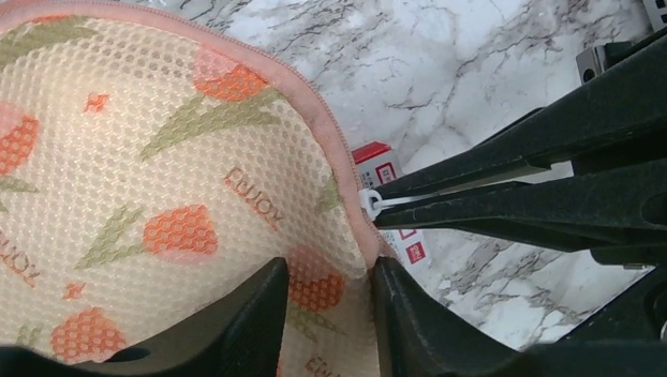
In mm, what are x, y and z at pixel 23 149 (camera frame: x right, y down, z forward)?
(-84, -11, 130)

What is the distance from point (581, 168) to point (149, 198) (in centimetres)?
12.0

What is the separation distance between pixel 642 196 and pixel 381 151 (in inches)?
6.04

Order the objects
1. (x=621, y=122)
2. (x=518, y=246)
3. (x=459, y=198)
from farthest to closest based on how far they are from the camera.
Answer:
(x=518, y=246) → (x=459, y=198) → (x=621, y=122)

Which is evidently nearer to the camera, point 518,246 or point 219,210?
point 219,210

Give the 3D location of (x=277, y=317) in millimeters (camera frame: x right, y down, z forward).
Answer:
(-15, 35, 125)

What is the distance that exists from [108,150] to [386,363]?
96 millimetres

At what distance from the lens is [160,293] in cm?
13.9

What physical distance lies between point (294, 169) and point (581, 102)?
7.8cm

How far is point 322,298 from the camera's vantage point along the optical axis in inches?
5.46

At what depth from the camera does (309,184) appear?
0.135 m

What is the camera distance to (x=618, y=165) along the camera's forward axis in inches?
4.51

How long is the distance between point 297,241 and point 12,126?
83mm

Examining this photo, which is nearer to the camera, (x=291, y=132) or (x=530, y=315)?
(x=291, y=132)

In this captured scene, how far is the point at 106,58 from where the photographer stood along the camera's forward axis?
0.428 ft

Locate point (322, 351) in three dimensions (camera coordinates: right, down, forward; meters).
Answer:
(-0.003, 0.050, 0.140)

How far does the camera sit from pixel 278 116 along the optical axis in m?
0.135

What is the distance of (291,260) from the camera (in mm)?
140

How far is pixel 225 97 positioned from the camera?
5.30 inches

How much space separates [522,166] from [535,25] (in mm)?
207

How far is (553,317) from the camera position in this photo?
30.7 centimetres

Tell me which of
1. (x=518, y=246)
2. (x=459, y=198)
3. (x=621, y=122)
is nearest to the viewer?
(x=621, y=122)

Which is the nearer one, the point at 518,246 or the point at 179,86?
the point at 179,86
